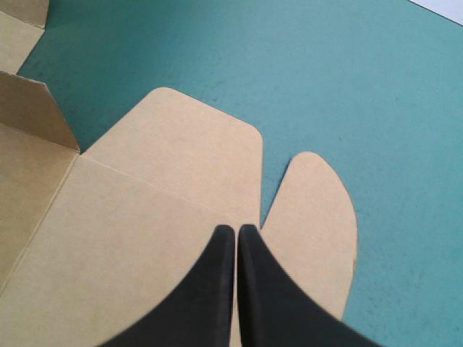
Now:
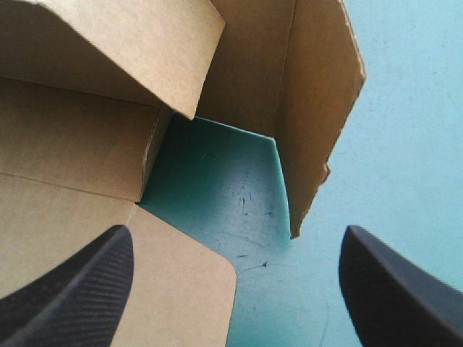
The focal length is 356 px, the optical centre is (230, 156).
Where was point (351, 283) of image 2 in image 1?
on the gripper
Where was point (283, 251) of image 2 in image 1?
out of view
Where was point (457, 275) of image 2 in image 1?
out of view
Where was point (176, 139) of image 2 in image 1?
out of view
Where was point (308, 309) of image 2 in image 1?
out of view
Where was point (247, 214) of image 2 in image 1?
out of view
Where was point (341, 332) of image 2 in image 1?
out of view
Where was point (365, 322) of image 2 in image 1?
on the gripper
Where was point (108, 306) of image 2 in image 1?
on the gripper
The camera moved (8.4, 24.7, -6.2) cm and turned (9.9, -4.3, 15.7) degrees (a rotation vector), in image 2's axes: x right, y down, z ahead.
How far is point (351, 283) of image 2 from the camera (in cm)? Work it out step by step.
In image 1: it moves with the camera, so can't triangulate
Depth by eye ≈ 11.1 cm
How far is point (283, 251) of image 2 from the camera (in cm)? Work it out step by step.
In image 1: out of view, so can't triangulate
Depth by eye ≈ 29.1 cm
